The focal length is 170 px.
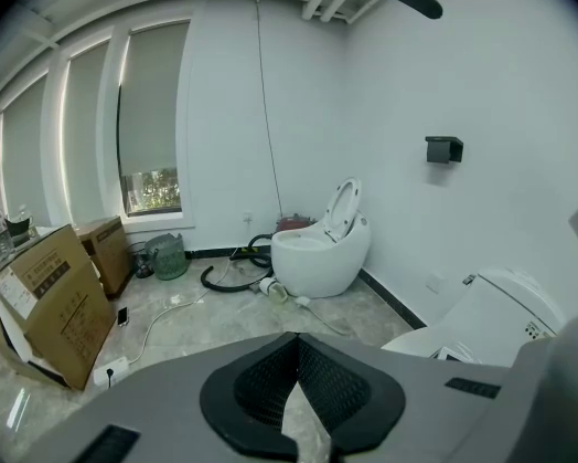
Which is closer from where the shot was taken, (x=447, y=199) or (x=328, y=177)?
(x=447, y=199)

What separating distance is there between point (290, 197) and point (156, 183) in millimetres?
1502

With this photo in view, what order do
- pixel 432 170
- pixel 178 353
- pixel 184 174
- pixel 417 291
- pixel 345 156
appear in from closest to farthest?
pixel 178 353, pixel 432 170, pixel 417 291, pixel 184 174, pixel 345 156

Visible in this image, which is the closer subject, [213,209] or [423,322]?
[423,322]

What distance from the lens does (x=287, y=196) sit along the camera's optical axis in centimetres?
171.4

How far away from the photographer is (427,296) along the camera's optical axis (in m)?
0.79

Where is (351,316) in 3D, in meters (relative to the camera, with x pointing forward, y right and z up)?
(0.984, 0.419, -0.569)

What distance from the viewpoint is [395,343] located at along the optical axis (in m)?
0.33

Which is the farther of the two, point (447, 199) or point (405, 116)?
point (405, 116)

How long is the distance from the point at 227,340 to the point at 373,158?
1653 mm

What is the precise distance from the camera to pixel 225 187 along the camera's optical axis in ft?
5.09

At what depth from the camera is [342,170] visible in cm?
167.0

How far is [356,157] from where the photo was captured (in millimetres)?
1432

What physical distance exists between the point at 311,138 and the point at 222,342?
6.007 feet

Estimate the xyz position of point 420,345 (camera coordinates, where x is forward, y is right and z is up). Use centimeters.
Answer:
(30.2, 34.7, -29.3)

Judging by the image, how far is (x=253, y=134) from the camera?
1457 mm

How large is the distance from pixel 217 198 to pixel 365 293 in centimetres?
159.7

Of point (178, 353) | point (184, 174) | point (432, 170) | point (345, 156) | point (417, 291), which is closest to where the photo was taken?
point (178, 353)

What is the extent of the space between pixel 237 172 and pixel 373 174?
3.988 feet

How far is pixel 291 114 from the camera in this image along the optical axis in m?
1.46

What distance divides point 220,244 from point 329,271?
3.940ft

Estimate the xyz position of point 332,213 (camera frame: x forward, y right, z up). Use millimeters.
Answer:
(1260, 336, 140)

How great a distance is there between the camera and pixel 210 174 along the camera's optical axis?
4.848 ft
